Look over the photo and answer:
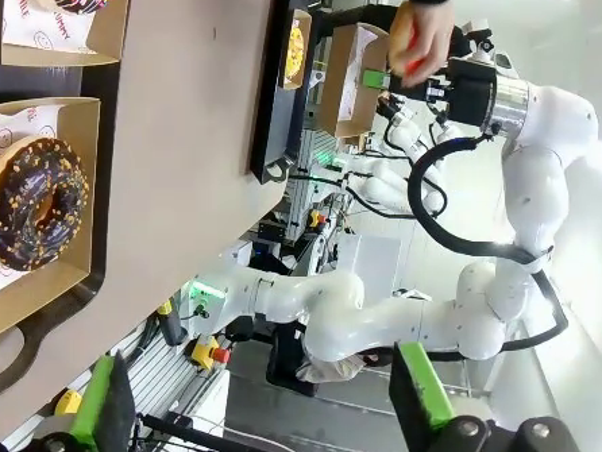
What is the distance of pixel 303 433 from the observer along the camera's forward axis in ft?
13.46

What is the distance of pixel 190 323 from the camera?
109.9 centimetres

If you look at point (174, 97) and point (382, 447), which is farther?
point (382, 447)

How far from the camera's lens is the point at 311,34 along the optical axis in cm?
98.9

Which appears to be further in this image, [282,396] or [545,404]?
[282,396]

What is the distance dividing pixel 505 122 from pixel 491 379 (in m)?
4.49

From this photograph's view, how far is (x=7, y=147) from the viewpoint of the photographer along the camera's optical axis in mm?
278

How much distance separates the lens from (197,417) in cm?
117.9

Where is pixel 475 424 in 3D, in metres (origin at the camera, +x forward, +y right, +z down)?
(0.098, 0.039, 0.044)

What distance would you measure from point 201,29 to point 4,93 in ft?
1.03

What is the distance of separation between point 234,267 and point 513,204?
672 millimetres

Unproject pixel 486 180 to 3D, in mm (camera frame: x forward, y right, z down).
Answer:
(4315, 1732, -410)

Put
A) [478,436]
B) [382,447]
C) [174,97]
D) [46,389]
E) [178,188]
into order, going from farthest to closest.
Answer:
[382,447] → [178,188] → [174,97] → [46,389] → [478,436]

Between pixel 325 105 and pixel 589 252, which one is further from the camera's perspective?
pixel 589 252

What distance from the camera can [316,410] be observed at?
429.7 centimetres

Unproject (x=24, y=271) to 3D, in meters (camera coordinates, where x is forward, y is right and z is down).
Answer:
(0.319, -0.202, 0.036)

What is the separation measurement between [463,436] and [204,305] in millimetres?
1056

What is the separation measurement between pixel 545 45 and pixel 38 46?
4.76m

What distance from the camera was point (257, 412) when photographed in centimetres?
425.9

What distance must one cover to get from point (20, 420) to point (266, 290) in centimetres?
77.2

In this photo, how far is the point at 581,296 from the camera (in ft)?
9.89

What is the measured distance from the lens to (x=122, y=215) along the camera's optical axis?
46.5cm

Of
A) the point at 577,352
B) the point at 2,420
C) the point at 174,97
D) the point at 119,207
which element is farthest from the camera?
the point at 577,352
